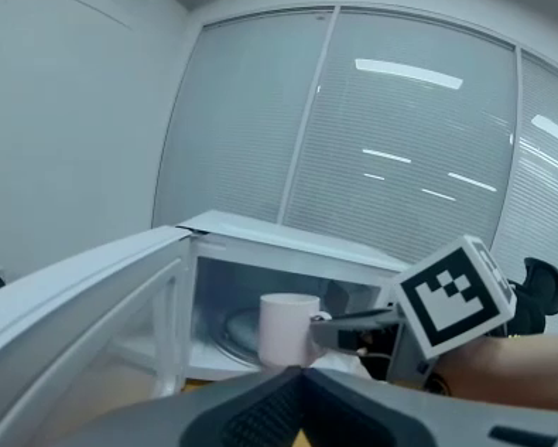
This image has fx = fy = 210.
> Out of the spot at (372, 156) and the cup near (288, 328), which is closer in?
the cup near (288, 328)
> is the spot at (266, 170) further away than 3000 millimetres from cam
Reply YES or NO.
NO
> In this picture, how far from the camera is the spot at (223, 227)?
about 298 millimetres
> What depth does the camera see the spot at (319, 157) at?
about 1101 millimetres
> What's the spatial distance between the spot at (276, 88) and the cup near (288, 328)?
about 1351 millimetres
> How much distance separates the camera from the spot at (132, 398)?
about 128 millimetres
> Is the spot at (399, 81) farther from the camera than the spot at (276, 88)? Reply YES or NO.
NO
